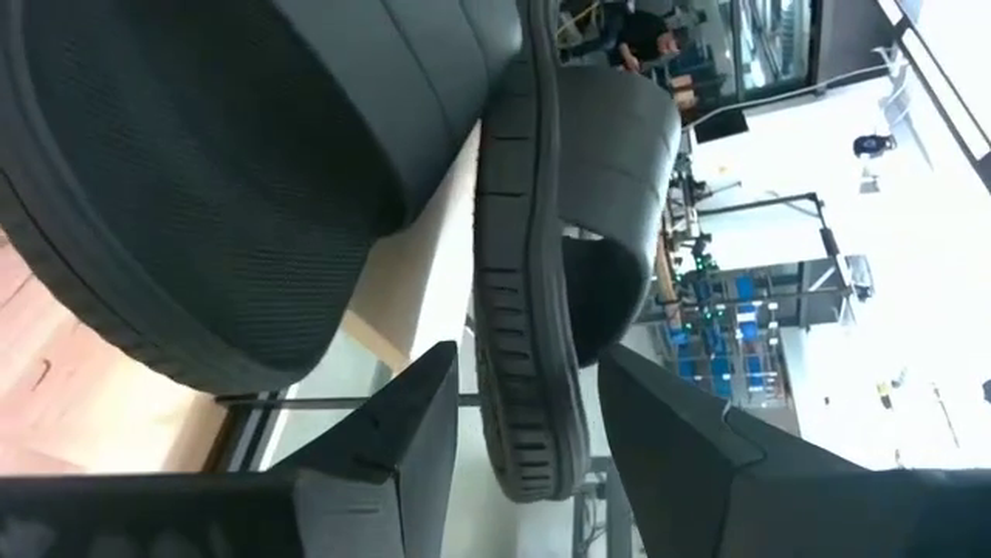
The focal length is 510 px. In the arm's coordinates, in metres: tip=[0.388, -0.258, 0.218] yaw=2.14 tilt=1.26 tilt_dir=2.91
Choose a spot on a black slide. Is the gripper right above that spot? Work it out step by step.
Black slide: at (219, 154)
Going straight down, the gripper lands at: (541, 362)
Gap right in the picture ≈ -0.043 m
Gap up in the picture ≈ 0.042 m
Picture right, in the arm's axes = (cos(yaw), sin(yaw)) = (cos(2.14), sin(2.14)) = (-0.539, 0.842)
Picture up, in the arm's axes = (-sin(yaw), cos(yaw)) = (-0.842, -0.539)
Move = gap right × picture right + gap up × picture up = -0.043 × (-0.539, 0.842) + 0.042 × (-0.842, -0.539) = (-0.012, -0.059) m
Target = tip + move = (0.388, -0.258) + (-0.012, -0.059) = (0.376, -0.317) m
Length of the move = √((-0.012)² + (-0.059)²) = 0.060 m
Lined up (within 0.02 m)? 0.060 ≥ 0.02, so no
